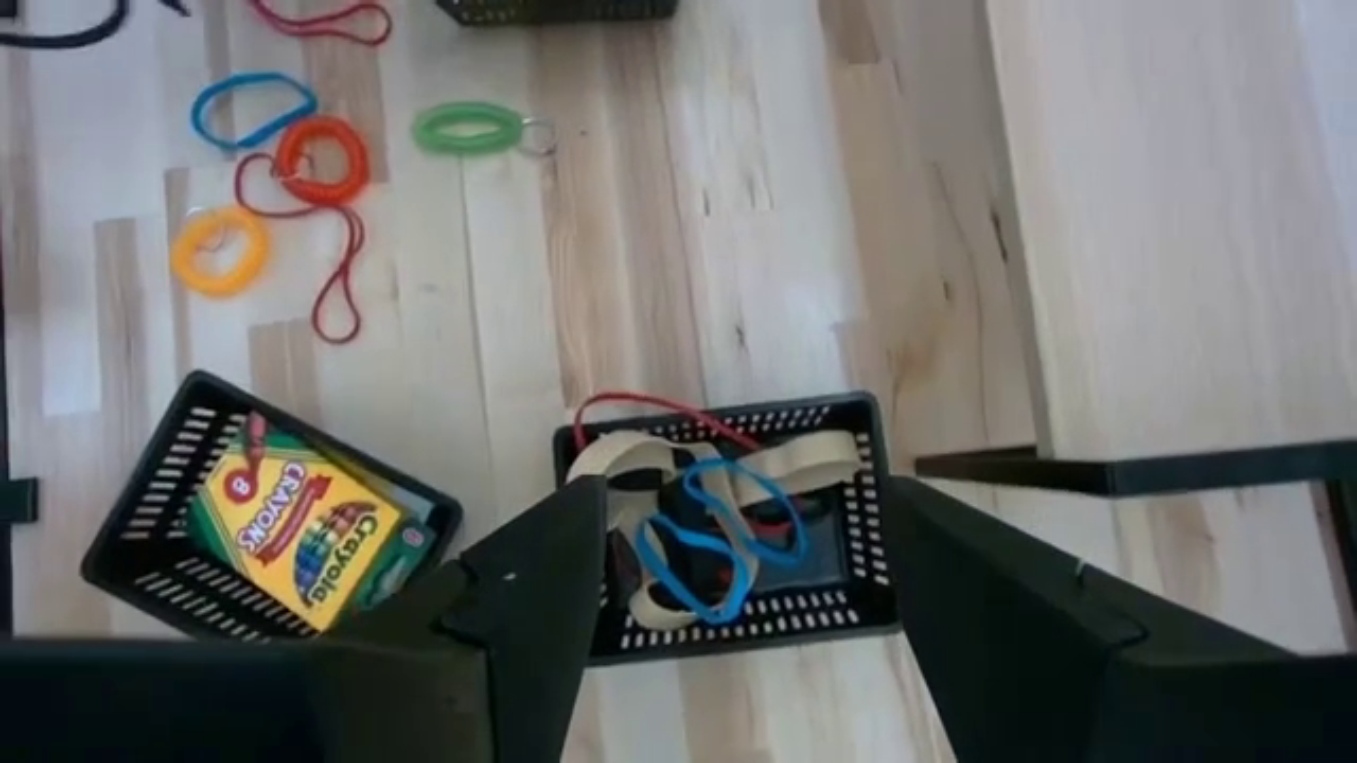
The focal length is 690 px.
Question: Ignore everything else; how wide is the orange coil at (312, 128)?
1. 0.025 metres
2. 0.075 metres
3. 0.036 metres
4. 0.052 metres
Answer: 4

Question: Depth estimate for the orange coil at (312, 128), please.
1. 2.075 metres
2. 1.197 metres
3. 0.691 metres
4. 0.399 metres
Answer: 4

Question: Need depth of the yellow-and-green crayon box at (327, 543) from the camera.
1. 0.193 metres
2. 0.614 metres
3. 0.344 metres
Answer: 3

